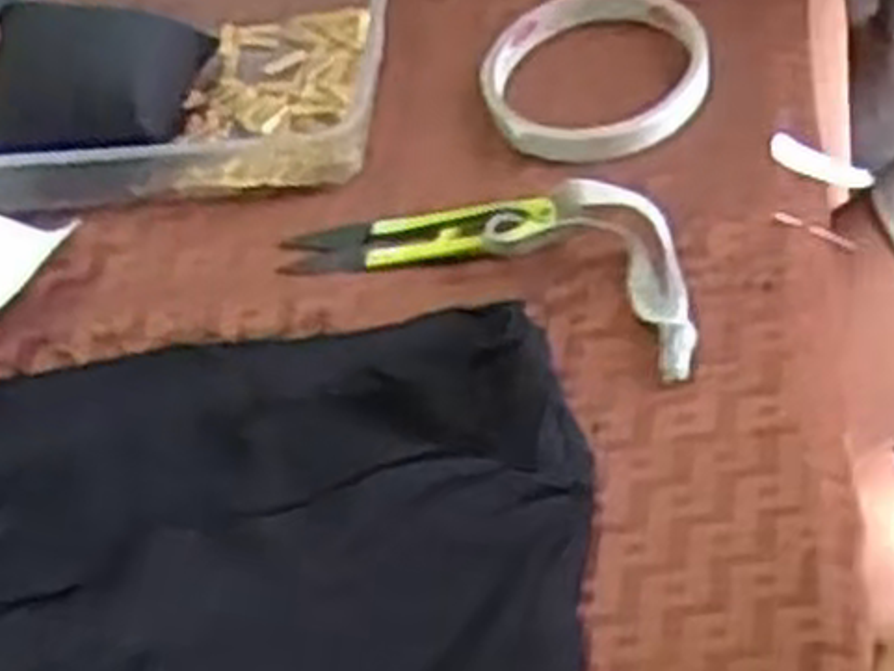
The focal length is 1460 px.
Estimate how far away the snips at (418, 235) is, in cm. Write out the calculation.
Opposite edges: (289, 262), (557, 221)
Real size: about 9.6 cm
Size in the image = sqrt((557 - 289)^2 + (262 - 221)^2) = 271 px
Depth = focal length * real size / size in the image = 1460 * 9.6 / 271 = 51.7 cm
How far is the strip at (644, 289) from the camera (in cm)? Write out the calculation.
Opposite edges: (489, 224), (692, 373)
Real size: about 8.4 cm
Size in the image = sqrt((692 - 489)^2 + (373 - 224)^2) = 252 px
Depth = focal length * real size / size in the image = 1460 * 8.4 / 252 = 48.7 cm
